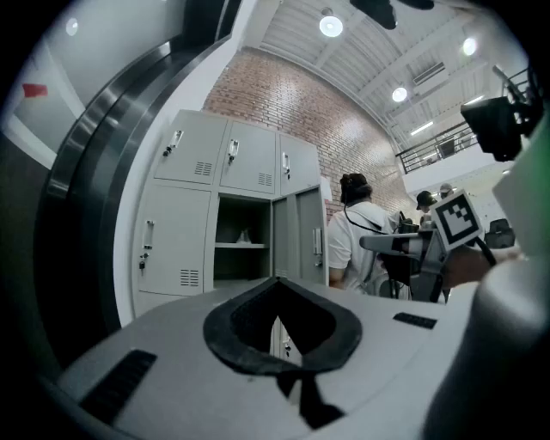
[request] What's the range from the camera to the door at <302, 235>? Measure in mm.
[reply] 467
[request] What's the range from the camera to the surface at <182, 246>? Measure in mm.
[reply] 410
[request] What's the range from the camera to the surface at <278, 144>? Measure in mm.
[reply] 695
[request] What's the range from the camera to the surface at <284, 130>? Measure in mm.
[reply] 1331
